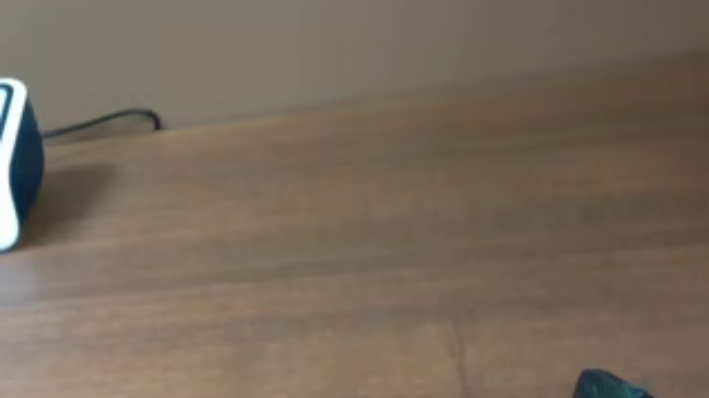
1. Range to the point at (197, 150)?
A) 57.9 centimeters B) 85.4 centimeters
A) 57.9 centimeters
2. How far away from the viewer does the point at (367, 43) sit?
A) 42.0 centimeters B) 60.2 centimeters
B) 60.2 centimeters
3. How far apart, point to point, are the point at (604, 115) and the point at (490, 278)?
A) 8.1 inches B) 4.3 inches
A) 8.1 inches
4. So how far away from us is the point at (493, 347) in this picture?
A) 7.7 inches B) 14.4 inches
B) 14.4 inches
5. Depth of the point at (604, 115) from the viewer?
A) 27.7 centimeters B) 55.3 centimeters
B) 55.3 centimeters
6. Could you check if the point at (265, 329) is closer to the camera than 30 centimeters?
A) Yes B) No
B) No
